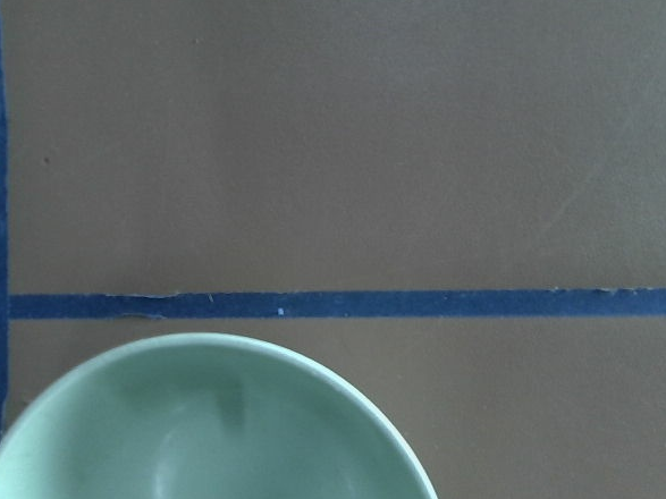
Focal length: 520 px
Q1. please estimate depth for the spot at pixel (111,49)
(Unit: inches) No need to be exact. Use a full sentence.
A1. Looking through the camera, the spot at pixel (111,49) is about 8in away.

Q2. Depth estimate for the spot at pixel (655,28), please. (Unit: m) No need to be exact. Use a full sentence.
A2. The spot at pixel (655,28) has a depth from the camera of 0.19m.

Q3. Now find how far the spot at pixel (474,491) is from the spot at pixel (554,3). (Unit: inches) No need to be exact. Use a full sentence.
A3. The estimated distance from the spot at pixel (474,491) to the spot at pixel (554,3) is 7in.

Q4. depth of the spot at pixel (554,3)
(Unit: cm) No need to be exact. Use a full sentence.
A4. From the viewpoint of this photo, the spot at pixel (554,3) is 19cm away.

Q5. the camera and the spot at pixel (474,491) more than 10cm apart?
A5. Yes.

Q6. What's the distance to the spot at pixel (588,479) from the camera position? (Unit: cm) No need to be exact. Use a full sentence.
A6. From the lens, the spot at pixel (588,479) is about 19cm away.

